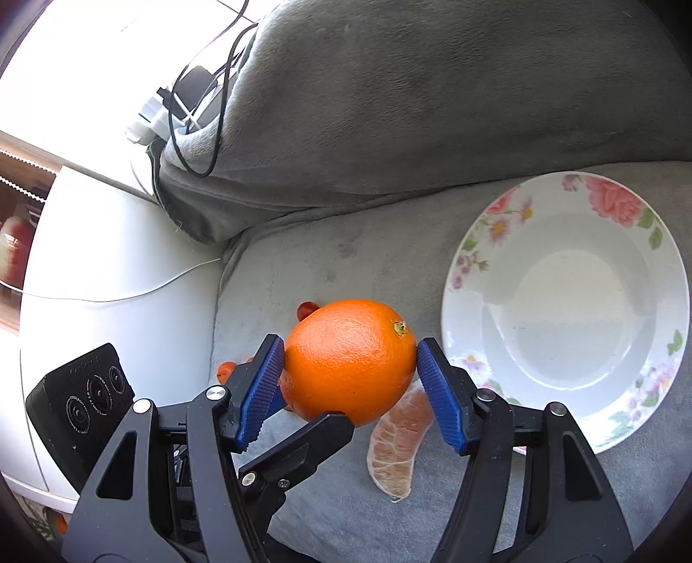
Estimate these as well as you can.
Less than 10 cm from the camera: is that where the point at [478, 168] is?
no
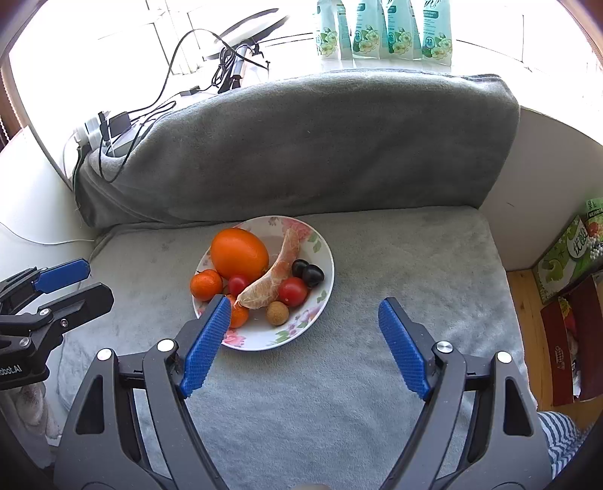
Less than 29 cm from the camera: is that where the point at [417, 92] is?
yes
